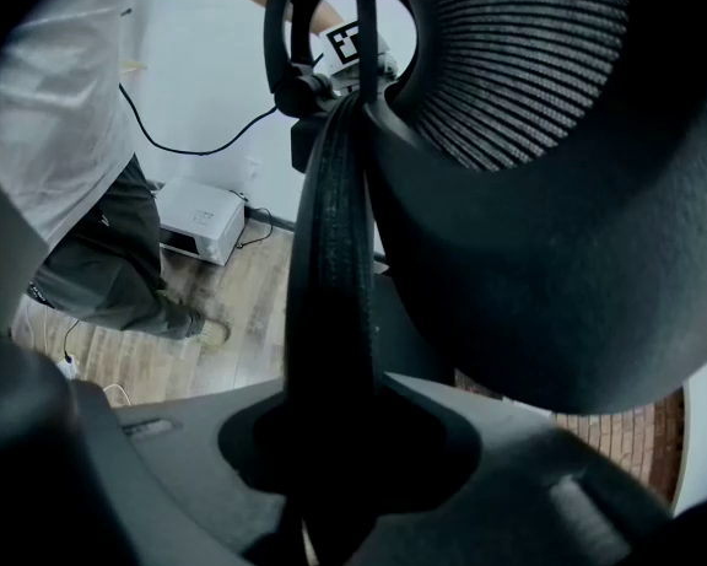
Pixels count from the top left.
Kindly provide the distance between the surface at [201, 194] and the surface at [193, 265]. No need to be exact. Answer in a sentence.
The distance from the surface at [201, 194] to the surface at [193, 265] is 40 centimeters.
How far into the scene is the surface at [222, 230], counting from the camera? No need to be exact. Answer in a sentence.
The range from the camera to the surface at [222, 230] is 76 centimeters.
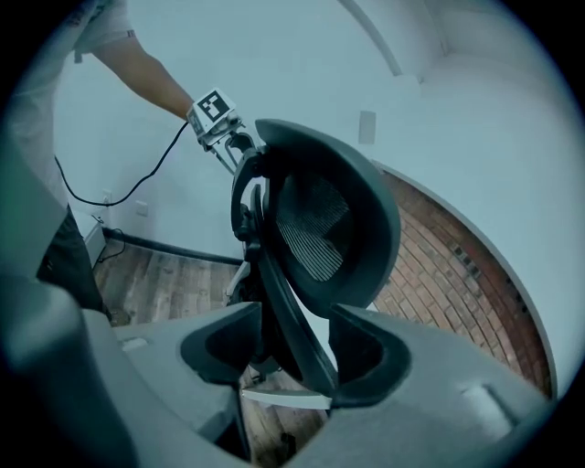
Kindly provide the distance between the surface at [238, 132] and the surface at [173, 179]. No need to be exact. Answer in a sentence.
The distance from the surface at [238, 132] to the surface at [173, 179] is 74 centimeters.
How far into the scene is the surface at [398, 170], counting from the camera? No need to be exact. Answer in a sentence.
The range from the camera to the surface at [398, 170] is 75 centimeters.
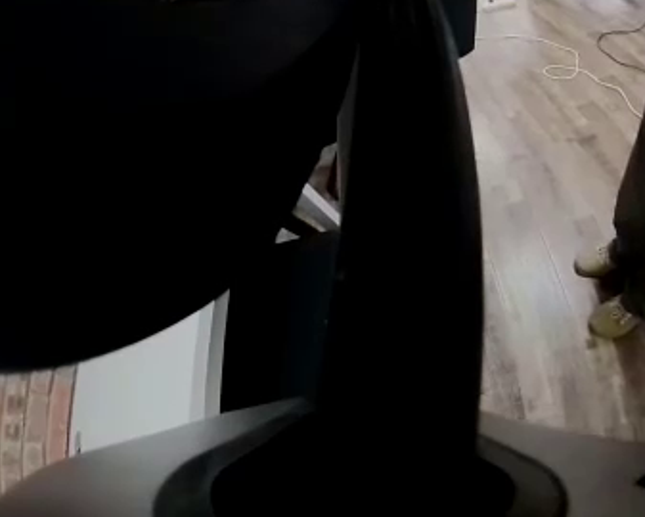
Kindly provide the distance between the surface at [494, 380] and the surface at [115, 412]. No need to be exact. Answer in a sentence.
The distance from the surface at [494, 380] to the surface at [115, 412] is 99 centimeters.
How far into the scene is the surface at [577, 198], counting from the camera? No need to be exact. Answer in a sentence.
The range from the camera to the surface at [577, 198] is 84 centimeters.
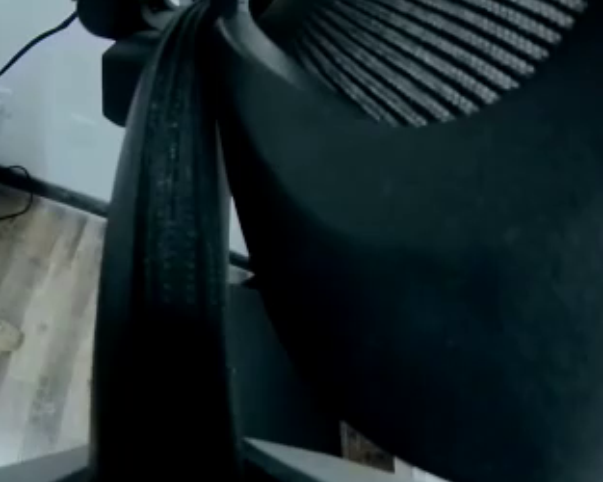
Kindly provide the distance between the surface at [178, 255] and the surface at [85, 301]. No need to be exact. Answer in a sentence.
The distance from the surface at [178, 255] to the surface at [85, 301] is 110 centimeters.
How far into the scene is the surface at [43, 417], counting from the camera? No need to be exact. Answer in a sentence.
The range from the camera to the surface at [43, 417] is 55 centimeters.
